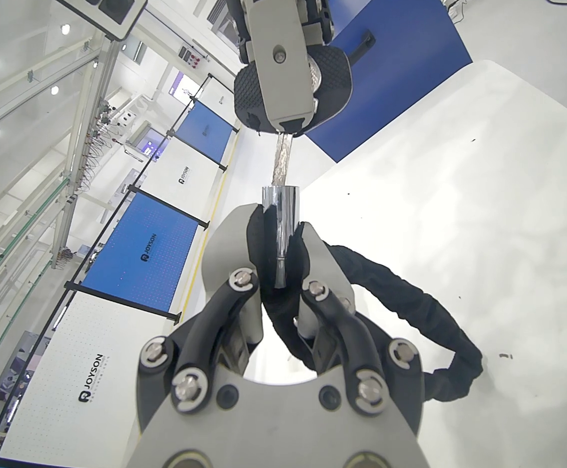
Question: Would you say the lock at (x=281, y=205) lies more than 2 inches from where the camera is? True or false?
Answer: True

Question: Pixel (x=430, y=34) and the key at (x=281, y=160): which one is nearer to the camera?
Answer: key at (x=281, y=160)

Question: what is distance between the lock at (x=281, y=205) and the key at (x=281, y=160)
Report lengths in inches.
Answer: 1.0

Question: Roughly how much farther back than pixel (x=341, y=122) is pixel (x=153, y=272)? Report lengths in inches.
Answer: 86.3

